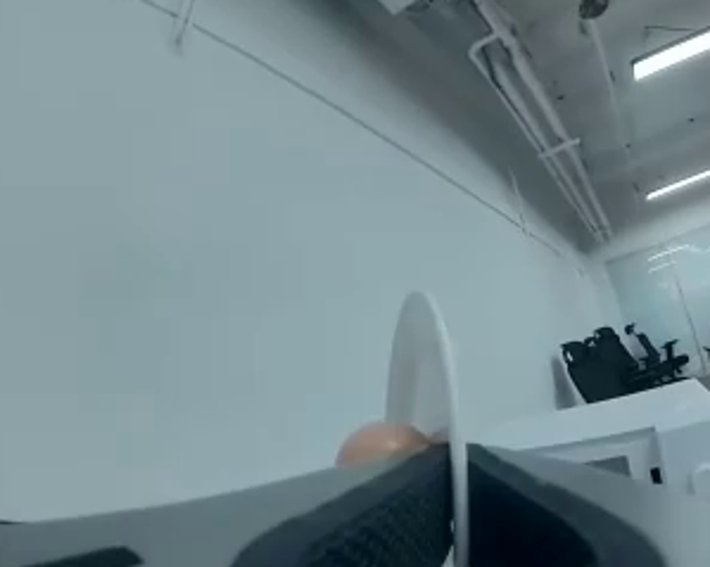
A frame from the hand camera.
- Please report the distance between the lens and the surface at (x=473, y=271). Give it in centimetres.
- Roughly 169.2 centimetres.
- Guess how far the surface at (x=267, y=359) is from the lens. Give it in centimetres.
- 79.2 centimetres or so.
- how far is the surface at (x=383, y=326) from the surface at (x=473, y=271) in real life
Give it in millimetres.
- Approximately 790 millimetres.
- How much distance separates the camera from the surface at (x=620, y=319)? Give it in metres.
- Looks like 4.419 metres.
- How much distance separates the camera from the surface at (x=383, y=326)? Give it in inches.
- Somewhere near 43.4 inches.
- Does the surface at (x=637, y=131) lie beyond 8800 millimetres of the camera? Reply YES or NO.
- NO.
